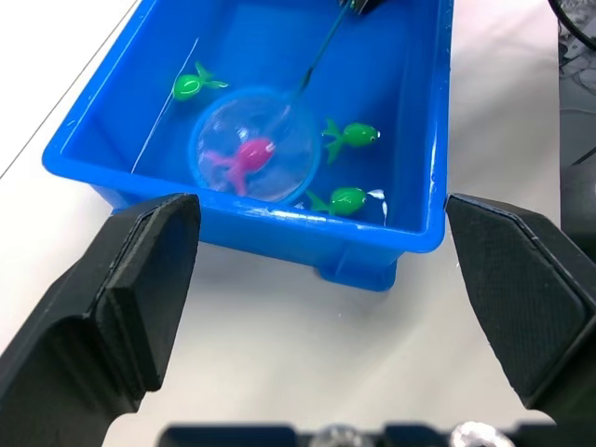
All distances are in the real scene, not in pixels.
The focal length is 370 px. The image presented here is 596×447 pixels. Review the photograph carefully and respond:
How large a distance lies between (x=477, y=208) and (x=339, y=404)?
15.1 centimetres

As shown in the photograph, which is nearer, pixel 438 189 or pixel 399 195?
pixel 438 189

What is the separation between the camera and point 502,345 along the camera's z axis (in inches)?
2.93

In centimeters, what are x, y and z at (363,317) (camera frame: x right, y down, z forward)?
(4.0, 5.6, 21.6)

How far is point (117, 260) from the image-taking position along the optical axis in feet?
0.200

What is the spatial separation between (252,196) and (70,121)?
10.7 cm

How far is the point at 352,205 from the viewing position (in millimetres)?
232

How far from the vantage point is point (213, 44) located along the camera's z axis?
0.292m

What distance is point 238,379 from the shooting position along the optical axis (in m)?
0.199

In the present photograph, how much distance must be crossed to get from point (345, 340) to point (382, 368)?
2.5 centimetres

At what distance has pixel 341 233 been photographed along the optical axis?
0.542 feet

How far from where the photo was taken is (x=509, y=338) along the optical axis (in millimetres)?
72

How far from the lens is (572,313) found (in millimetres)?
56

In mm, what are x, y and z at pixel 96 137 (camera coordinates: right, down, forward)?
(-113, -49, 203)

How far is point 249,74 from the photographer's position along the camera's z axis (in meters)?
0.279

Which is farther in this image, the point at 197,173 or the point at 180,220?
the point at 197,173

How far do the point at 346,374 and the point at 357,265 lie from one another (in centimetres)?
6.1

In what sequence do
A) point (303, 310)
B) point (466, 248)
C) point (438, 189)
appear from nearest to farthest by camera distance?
point (466, 248) < point (438, 189) < point (303, 310)

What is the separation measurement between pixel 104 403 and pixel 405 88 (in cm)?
27.0

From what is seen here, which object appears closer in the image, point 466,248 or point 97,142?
point 466,248

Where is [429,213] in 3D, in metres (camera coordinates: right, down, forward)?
(0.062, -0.004, 0.169)

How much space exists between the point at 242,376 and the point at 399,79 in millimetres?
242

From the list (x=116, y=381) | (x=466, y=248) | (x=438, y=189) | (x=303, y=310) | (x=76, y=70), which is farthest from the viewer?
(x=76, y=70)
